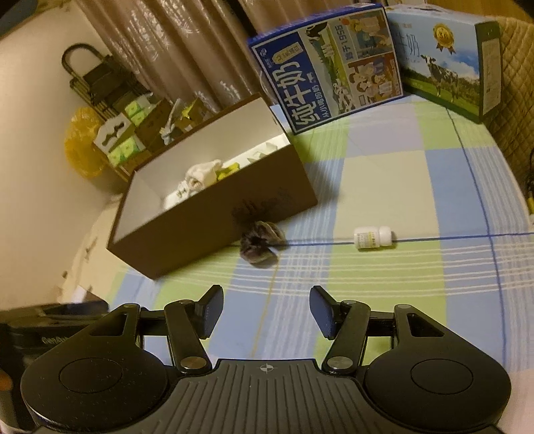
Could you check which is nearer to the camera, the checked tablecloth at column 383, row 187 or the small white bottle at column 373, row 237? small white bottle
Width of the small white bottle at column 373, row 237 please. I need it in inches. 1
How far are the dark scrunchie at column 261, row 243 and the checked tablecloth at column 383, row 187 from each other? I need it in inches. 8
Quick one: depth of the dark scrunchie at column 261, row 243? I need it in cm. 35
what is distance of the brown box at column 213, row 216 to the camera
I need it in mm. 350
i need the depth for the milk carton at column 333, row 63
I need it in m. 0.38
